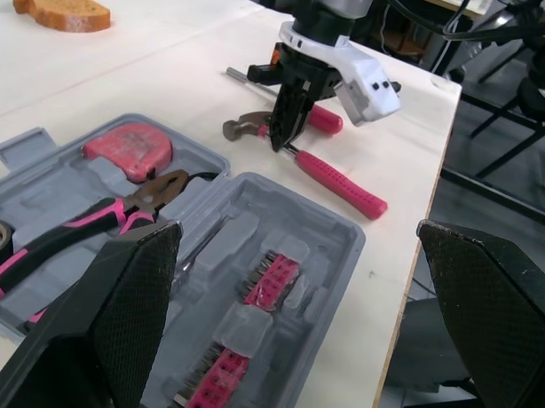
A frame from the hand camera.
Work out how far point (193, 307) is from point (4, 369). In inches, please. It comes to 6.9 in.
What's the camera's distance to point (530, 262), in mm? Approximately 69 mm.
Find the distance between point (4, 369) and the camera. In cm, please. Roughly 5.2 cm from the viewpoint.
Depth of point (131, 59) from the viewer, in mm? The depth is 439 mm.
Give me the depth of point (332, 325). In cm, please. 24.3 cm or so.
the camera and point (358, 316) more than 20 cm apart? yes
